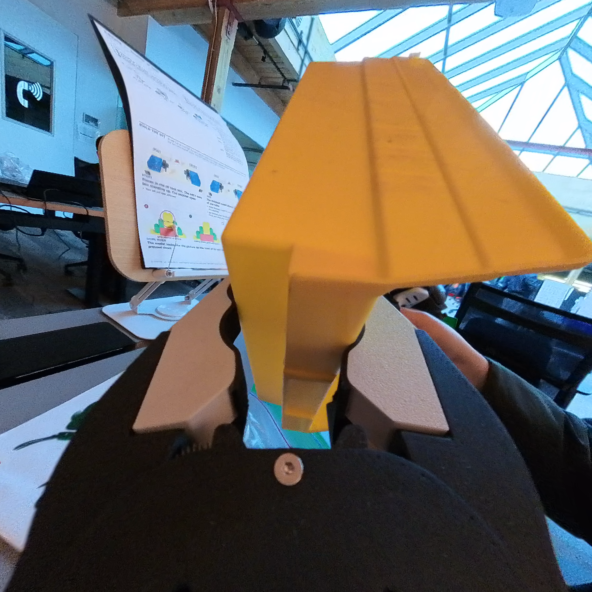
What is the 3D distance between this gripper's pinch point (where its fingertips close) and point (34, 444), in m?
0.324

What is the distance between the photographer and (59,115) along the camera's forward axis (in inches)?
125.39

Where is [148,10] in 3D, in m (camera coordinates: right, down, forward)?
(-1.811, -3.506, 3.048)

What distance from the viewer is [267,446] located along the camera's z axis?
32.9cm

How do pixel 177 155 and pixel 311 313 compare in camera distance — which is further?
pixel 177 155

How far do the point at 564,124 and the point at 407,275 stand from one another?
717.8 cm

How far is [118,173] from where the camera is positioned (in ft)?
1.230

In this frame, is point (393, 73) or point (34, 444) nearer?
point (393, 73)

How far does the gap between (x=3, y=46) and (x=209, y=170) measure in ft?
14.222

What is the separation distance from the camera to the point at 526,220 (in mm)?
66

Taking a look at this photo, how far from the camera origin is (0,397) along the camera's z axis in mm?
286

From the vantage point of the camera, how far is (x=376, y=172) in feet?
0.276

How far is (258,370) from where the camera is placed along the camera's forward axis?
5.62 inches

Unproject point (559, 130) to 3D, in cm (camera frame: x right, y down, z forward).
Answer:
(476.4, -299.3, 448.6)

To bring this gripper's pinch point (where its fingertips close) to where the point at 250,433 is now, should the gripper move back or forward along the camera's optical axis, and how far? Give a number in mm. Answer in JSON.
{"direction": "forward", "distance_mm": 186}

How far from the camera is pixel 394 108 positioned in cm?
11.3

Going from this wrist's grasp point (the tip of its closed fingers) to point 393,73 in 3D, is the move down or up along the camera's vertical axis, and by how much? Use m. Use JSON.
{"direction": "up", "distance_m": 0.112}

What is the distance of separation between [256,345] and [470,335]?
128.1 centimetres

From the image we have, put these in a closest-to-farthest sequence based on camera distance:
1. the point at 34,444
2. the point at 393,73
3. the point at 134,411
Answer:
the point at 134,411 < the point at 393,73 < the point at 34,444

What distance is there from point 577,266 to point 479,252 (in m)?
0.020

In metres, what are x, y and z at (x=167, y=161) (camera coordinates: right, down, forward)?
(-0.228, -0.239, 0.440)

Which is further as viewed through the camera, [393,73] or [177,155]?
[177,155]

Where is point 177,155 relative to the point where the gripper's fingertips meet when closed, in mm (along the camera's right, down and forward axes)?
(-218, -243, 303)

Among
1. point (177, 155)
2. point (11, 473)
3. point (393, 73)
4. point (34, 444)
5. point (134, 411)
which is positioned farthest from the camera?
point (177, 155)

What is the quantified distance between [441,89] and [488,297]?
120.1cm

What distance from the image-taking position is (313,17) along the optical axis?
3.451 metres

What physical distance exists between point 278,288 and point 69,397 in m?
0.380
